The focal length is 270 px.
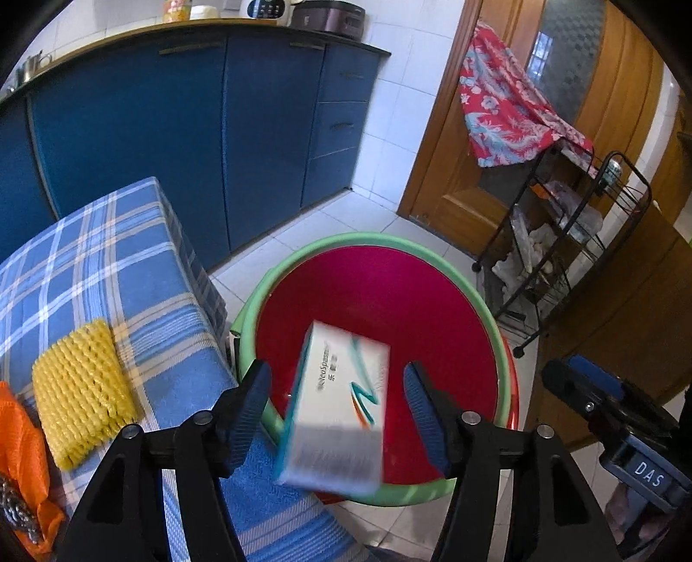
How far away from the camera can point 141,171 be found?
1.407 ft

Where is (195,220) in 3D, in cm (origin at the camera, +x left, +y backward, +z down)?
(41.4, -66.6, -21.5)

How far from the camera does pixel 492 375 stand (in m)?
0.226

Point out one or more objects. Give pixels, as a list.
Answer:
- white medicine box (341, 402)
- blue checked cloth (87, 268)
- yellow foam net (80, 389)
- steel scourer (17, 514)
- orange bag (17, 432)

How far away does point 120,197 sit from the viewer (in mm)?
230

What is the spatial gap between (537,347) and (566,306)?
229 mm

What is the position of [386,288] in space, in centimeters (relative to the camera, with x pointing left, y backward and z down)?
(-5.5, -31.1, -0.7)

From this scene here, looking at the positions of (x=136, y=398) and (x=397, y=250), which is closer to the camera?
(x=136, y=398)

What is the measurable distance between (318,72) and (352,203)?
0.709 m

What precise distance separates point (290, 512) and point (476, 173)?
1215 mm

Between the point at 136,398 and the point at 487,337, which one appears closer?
the point at 136,398

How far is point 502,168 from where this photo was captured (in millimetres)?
854

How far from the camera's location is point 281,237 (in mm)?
1043

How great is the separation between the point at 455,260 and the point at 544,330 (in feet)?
1.747

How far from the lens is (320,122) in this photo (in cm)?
84.0

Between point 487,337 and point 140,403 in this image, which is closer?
point 140,403

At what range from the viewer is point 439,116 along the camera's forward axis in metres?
0.869

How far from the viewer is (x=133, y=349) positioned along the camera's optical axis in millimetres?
133
